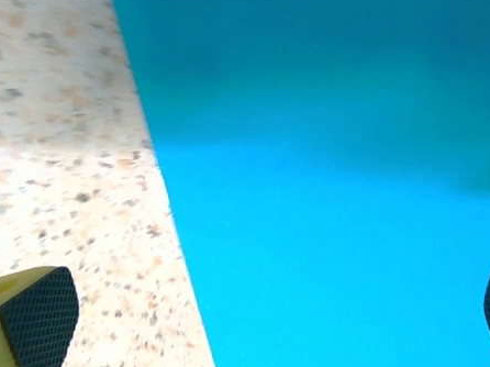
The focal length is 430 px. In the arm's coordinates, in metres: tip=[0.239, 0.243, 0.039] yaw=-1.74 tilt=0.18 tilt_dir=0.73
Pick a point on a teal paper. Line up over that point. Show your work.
Teal paper: at (383, 135)
Where the gripper would land: (297, 210)
Error right in the picture ≈ 0.022 m
Error up in the picture ≈ 0.024 m
Picture right, in the arm's axes = (cos(yaw), sin(yaw)) = (cos(-1.74), sin(-1.74)) = (-0.168, -0.986)
Picture up, in the arm's axes = (-sin(yaw), cos(yaw)) = (0.986, -0.168)
Move = error right × picture right + error up × picture up = 0.022 × (-0.168, -0.986) + 0.024 × (0.986, -0.168) = (0.020, -0.026) m
Goal = tip + move = (0.239, 0.243) + (0.020, -0.026) = (0.259, 0.217) m
Distance to move = √(0.020² + (-0.026)²) = 0.033 m
Already lined up (within 0.02 m)? 0.033 ≥ 0.02, so no
